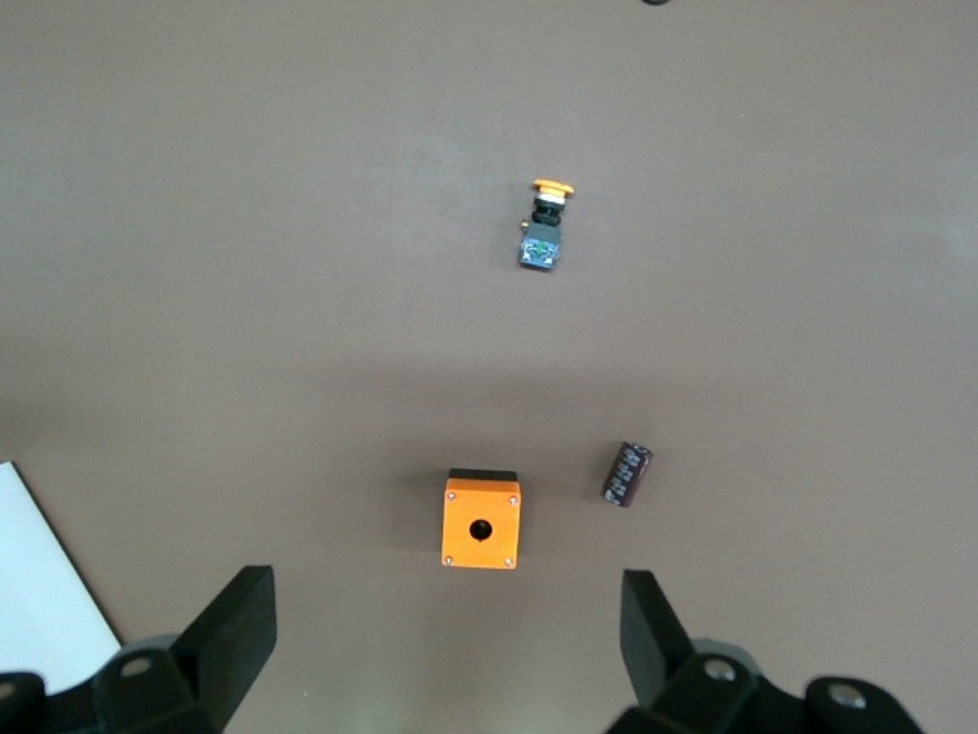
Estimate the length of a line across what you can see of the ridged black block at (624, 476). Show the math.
Actual size ≈ 6.6 cm
Edges: (612, 504), (639, 446)
Apparent size = √((639 - 612)² + (504 - 446)²) = 64 px
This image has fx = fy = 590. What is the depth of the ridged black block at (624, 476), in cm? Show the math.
Distance from the camera = focal length × actual size / apparent size = 590 × 6.6 / 64 = 60.8 cm
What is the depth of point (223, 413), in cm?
60.6
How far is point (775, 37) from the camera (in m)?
0.550
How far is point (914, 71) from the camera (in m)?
0.556
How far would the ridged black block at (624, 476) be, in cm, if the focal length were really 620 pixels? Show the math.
Distance from the camera = focal length × actual size / apparent size = 620 × 6.6 / 64 = 63.9 cm
